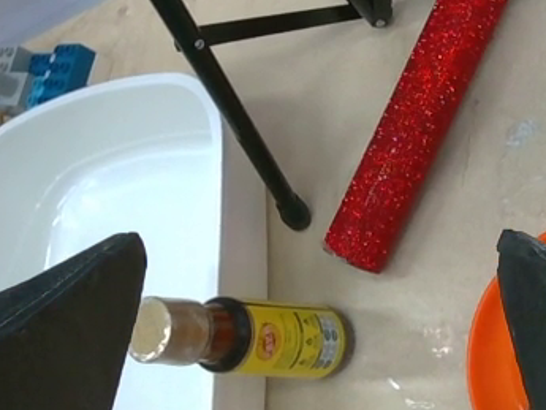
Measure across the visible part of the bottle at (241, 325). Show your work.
Actual size: about 3.4 cm
Opposite edges: (238, 373), (244, 300)
Size in pixels = sqrt((244 - 238)^2 + (373 - 300)^2) = 73 px
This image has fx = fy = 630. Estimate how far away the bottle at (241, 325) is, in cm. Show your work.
Distance = focal length * actual size / size in pixels = 630 * 3.4 / 73 = 29.3 cm
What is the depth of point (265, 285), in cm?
40.3
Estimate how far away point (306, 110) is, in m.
0.442
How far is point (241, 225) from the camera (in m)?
0.374
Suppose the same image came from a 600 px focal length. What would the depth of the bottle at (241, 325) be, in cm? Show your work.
Distance = focal length * actual size / size in pixels = 600 * 3.4 / 73 = 27.9 cm
